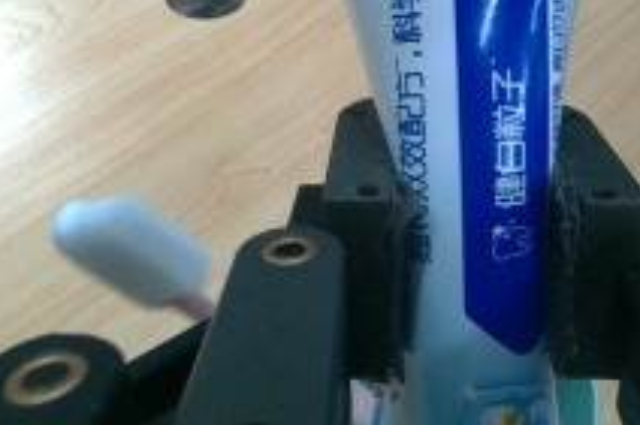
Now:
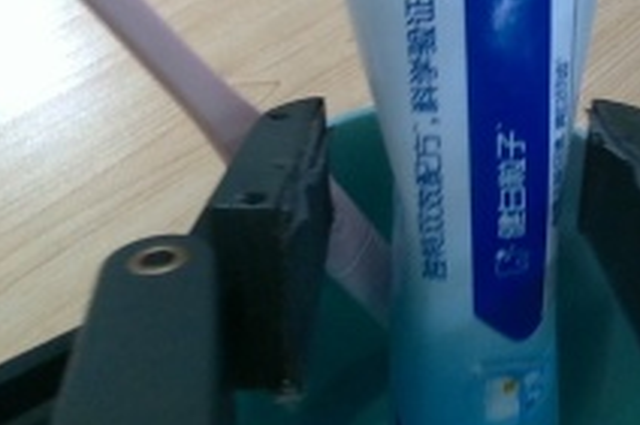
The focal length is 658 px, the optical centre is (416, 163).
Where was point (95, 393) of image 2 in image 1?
on the gripper
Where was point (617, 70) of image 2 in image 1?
hidden
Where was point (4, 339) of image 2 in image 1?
hidden
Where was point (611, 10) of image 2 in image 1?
hidden
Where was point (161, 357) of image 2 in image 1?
on the gripper
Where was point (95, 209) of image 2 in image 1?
hidden
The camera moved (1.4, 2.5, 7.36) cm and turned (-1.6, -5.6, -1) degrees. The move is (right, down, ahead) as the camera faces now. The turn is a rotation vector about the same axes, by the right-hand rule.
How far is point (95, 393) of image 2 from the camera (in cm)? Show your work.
Match in image 1: it moves with the camera, so can't triangulate
Estimated depth ≈ 5.5 cm
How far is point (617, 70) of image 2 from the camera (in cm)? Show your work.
Match in image 1: hidden, so can't triangulate
Estimated depth ≈ 28.5 cm
